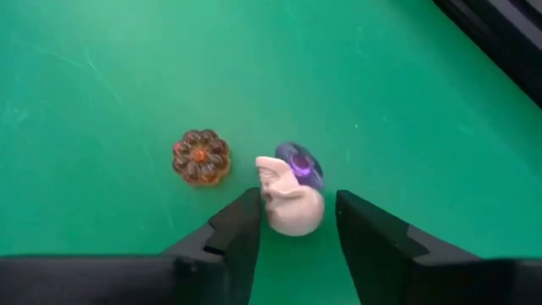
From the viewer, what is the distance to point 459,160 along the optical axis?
4.68 inches

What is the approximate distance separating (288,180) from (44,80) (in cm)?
12.0

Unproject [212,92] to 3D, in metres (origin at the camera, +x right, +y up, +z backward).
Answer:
(-0.028, 0.028, -0.124)

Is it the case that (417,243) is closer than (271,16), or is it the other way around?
(417,243)

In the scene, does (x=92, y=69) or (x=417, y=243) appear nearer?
(x=417, y=243)

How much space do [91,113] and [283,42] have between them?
9.2cm

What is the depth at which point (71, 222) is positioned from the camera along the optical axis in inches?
4.45

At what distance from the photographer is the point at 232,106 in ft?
0.403

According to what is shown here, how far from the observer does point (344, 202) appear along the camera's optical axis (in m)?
0.091

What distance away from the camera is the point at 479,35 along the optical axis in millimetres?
127

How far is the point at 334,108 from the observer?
123mm

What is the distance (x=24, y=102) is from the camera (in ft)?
0.400

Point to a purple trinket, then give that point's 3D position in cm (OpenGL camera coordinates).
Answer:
[301,165], at (1.1, -0.5, -11.2)

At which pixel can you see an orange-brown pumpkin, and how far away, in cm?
(201, 157), 10.9 cm

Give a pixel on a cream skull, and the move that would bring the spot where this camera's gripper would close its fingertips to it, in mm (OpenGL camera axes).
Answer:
[290,201], offset (-5, 1, 5)

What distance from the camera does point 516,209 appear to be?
0.115 meters

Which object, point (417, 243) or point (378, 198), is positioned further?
point (378, 198)

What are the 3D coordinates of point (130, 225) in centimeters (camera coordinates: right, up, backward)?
(-6.0, -3.0, -11.3)

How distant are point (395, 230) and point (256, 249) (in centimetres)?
4.5

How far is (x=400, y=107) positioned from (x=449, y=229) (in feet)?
0.183
